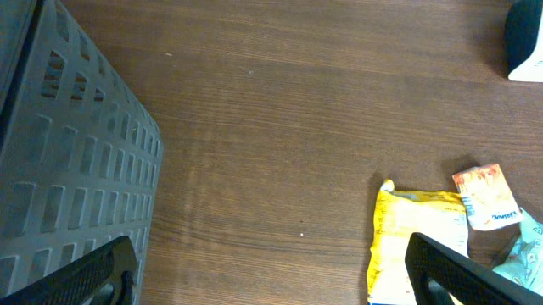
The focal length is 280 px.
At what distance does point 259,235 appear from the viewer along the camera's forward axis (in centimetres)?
36.1

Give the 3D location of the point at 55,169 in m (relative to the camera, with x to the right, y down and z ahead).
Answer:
(-0.132, 0.010, 0.165)

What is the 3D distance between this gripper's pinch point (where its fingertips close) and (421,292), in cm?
5.0

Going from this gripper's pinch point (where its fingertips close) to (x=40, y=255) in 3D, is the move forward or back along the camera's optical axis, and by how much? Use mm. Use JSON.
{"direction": "forward", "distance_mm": 66}

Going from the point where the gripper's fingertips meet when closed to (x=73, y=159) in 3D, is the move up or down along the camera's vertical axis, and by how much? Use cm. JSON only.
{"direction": "up", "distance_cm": 2.9}

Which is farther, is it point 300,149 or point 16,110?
point 300,149

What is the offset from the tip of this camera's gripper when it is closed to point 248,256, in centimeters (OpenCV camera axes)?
(-3.1, 10.0, 26.0)

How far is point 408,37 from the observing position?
1.379 ft

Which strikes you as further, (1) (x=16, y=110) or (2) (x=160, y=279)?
(2) (x=160, y=279)

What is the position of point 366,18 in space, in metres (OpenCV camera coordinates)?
(0.146, -0.211, 0.427)

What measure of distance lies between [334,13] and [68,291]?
0.466 metres

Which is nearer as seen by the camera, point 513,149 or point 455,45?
point 513,149

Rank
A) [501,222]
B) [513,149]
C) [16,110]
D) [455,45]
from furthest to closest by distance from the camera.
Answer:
[455,45], [513,149], [501,222], [16,110]

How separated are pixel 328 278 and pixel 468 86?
1.127ft

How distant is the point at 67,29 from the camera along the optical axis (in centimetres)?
16.3

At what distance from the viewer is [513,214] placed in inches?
13.26

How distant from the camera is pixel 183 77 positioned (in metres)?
0.407

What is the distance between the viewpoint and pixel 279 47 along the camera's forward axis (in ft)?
1.368

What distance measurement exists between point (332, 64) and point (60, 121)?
1.141 feet

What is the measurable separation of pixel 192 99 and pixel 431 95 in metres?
0.350

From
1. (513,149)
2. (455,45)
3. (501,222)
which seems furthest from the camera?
(455,45)

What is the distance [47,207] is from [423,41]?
1.612 feet

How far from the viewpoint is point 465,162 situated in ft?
1.253

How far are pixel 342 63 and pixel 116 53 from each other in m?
0.342

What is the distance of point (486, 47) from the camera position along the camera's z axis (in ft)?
1.368

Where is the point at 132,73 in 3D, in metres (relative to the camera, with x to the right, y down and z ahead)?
(-0.209, -0.119, 0.408)

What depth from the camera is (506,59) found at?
41.2cm
